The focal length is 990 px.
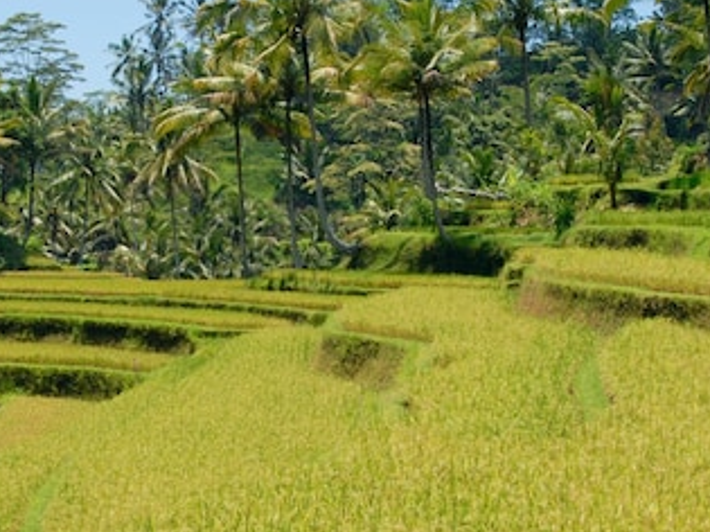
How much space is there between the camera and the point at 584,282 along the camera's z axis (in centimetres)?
1540

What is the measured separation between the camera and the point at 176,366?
19146mm

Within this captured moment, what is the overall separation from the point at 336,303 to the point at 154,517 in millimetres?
17782

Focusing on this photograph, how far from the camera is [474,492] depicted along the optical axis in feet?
21.0

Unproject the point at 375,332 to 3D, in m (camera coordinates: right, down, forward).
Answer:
(0.32, 1.11, 16.70)

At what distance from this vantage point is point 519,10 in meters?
33.5

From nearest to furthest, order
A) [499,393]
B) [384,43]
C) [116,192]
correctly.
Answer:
[499,393], [384,43], [116,192]

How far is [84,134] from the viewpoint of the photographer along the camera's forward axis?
157ft

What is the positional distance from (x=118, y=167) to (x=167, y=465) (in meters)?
43.3

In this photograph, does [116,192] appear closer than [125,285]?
No

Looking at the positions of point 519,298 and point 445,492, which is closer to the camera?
point 445,492

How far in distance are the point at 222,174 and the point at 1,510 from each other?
55.8 meters

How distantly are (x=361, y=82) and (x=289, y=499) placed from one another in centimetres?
2352

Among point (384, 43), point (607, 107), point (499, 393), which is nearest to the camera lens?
point (499, 393)

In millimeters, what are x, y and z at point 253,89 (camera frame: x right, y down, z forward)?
(-3102, -5391, 29995)

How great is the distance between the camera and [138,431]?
12175mm

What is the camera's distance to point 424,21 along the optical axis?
26229mm

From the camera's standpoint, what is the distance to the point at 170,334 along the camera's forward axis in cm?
2364

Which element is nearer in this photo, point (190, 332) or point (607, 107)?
point (190, 332)

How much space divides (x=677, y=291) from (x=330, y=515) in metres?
9.01

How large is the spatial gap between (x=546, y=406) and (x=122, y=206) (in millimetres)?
42266

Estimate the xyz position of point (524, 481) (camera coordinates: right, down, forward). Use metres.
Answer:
(1.09, 1.40, 6.66)

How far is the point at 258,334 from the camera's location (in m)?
20.3
